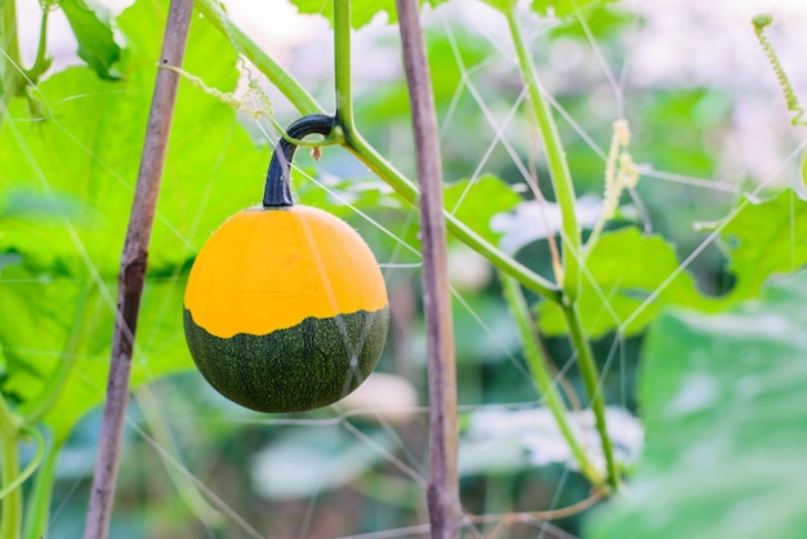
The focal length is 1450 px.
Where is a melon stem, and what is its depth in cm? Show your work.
Location: (285, 157)
Edge pixels: (264, 206), (315, 115)
Apparent size = √((315 - 264)² + (206 - 115)²) = 104 px
Real size ≈ 3.9 cm
Distance from the camera = focal length · real size / apparent size = 1450 · 3.9 / 104 = 54.4 cm
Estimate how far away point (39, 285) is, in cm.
67.6
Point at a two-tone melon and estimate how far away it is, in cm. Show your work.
Location: (285, 301)
Edge pixels: (282, 409), (298, 120)
Apparent size = √((298 - 282)² + (409 - 120)²) = 289 px
Real size ≈ 10.4 cm
Distance from the camera = focal length · real size / apparent size = 1450 · 10.4 / 289 = 52.2 cm
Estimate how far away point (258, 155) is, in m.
0.677
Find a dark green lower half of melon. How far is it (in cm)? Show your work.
Location: (290, 361)
Edge pixels: (200, 369), (380, 351)
Apparent size = √((380 - 200)² + (369 - 351)²) = 181 px
Real size ≈ 6.6 cm
Distance from the camera = focal length · real size / apparent size = 1450 · 6.6 / 181 = 52.9 cm
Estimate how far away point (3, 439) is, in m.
0.633
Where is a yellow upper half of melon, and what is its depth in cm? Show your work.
Location: (280, 271)
Edge pixels: (187, 286), (373, 261)
Apparent size = √((373 - 187)² + (286 - 261)²) = 188 px
Real size ≈ 6.7 cm
Distance from the camera = focal length · real size / apparent size = 1450 · 6.7 / 188 = 51.7 cm
